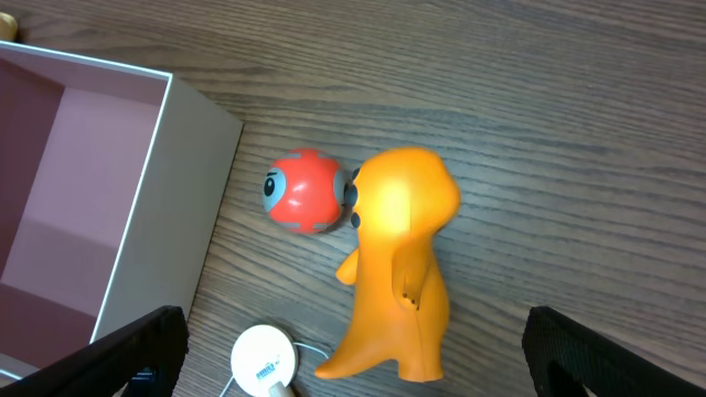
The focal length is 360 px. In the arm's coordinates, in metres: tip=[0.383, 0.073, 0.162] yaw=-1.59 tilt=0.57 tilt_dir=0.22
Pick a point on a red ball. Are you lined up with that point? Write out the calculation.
Red ball: pixel (305, 180)
Going straight down, the gripper lands at: (379, 282)
Gap right in the image ≈ -0.047 m
Gap up in the image ≈ 0.061 m
Image right, in the arm's axes = (cos(yaw), sin(yaw)) = (cos(-1.59), sin(-1.59)) = (-0.019, -1.000)
Image up, in the arm's axes = (-sin(yaw), cos(yaw)) = (1.000, -0.019)
Move = gap right · image right + gap up · image up = -0.047 · (-0.019, -1.000) + 0.061 · (1.000, -0.019) = (0.062, 0.046) m
New position = tip + move = (0.383, 0.073) + (0.062, 0.046) = (0.445, 0.119) m
Distance to move = √(0.062² + 0.046²) = 0.077 m
Lined up (within 0.02 m)? 0.077 ≥ 0.02, so no
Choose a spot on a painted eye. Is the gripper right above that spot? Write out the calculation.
Painted eye: pixel (276, 181)
Going straight down, the gripper lands at: (379, 282)
Gap right in the image ≈ -0.065 m
Gap up in the image ≈ 0.061 m
Image right, in the arm's axes = (cos(yaw), sin(yaw)) = (cos(-1.59), sin(-1.59)) = (-0.019, -1.000)
Image up, in the arm's axes = (-sin(yaw), cos(yaw)) = (1.000, -0.019)
Move = gap right · image right + gap up · image up = -0.065 · (-0.019, -1.000) + 0.061 · (1.000, -0.019) = (0.062, 0.064) m
New position = tip + move = (0.383, 0.073) + (0.062, 0.064) = (0.445, 0.137) m
Distance to move = √(0.062² + 0.064²) = 0.089 m
Lined up (within 0.02 m)? 0.089 ≥ 0.02, so no
